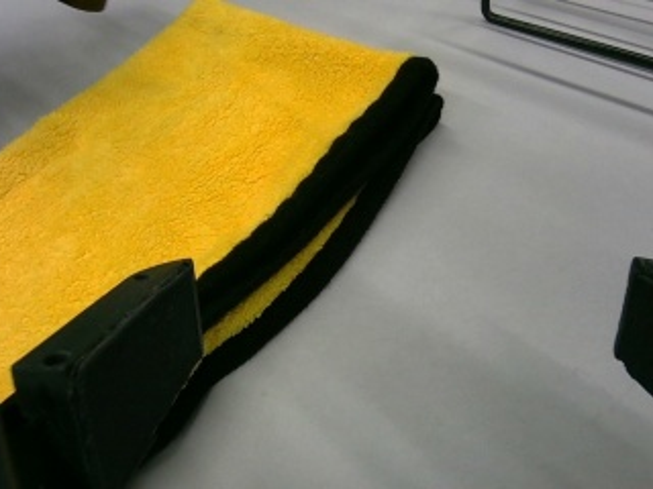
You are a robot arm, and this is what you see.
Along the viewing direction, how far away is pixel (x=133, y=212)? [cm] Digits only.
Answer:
17.1
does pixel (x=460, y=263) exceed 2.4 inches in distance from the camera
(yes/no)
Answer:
Yes.
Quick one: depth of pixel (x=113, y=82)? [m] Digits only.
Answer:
0.216
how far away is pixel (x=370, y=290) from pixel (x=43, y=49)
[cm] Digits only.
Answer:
26.7
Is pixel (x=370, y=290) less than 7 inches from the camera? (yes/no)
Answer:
Yes.
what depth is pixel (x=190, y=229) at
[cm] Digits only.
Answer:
16.1
